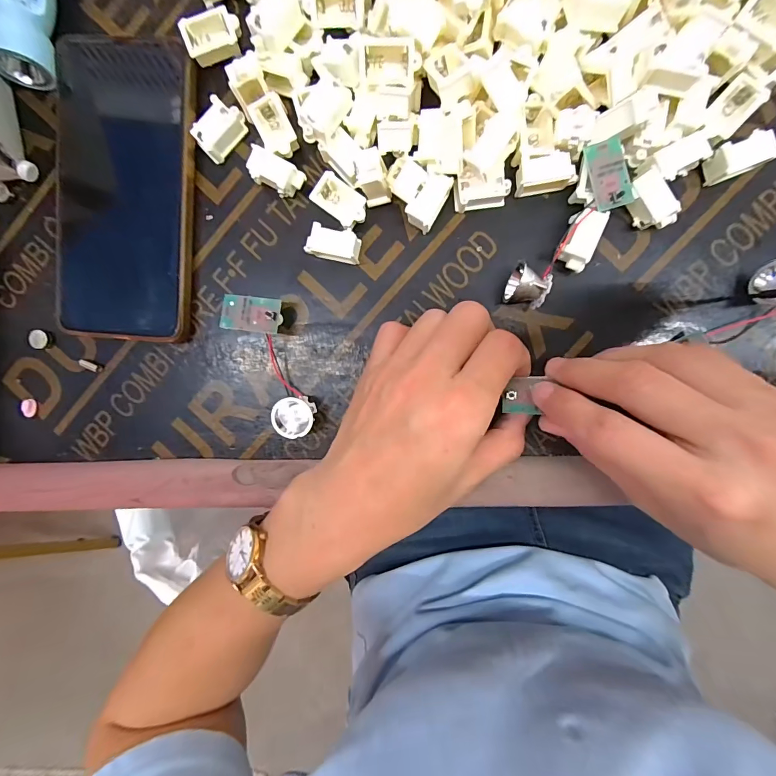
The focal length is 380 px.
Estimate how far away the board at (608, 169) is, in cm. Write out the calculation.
Edges: (600, 142), (616, 208)
Actual size ~ 3.3 cm
Size in the image = sqrt((616 - 600)**2 + (208 - 142)**2) = 68 px
Depth = focal length * actual size / size in the image = 380 * 3.3 / 68 = 18.4 cm
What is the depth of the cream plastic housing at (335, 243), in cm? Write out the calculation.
Edges: (307, 238), (360, 250)
Actual size ~ 3.0 cm
Size in the image = sqrt((360 - 307)**2 + (250 - 238)**2) = 54 px
Depth = focal length * actual size / size in the image = 380 * 3.0 / 54 = 21.1 cm
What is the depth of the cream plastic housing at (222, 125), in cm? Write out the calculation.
Edges: (237, 106), (201, 149)
Actual size ~ 3.1 cm
Size in the image = sqrt((237 - 201)**2 + (149 - 106)**2) = 56 px
Depth = focal length * actual size / size in the image = 380 * 3.1 / 56 = 21.0 cm
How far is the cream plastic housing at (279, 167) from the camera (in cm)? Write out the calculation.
Edges: (247, 158), (301, 188)
Actual size ~ 3.4 cm
Size in the image = sqrt((301 - 247)**2 + (188 - 158)**2) = 62 px
Depth = focal length * actual size / size in the image = 380 * 3.4 / 62 = 20.8 cm
